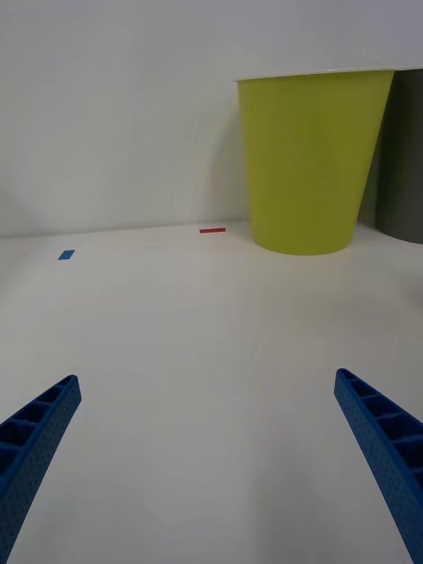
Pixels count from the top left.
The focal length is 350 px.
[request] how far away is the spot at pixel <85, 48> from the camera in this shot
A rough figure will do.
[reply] It's about 51 centimeters away.
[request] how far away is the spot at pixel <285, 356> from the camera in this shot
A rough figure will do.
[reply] It's about 32 centimeters away.
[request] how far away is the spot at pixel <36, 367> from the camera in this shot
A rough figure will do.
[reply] It's about 33 centimeters away.
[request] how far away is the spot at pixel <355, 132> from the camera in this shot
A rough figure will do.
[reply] It's about 42 centimeters away.
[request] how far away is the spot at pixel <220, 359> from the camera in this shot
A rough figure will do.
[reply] It's about 32 centimeters away.
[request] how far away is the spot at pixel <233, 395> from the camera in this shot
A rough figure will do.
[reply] It's about 28 centimeters away.
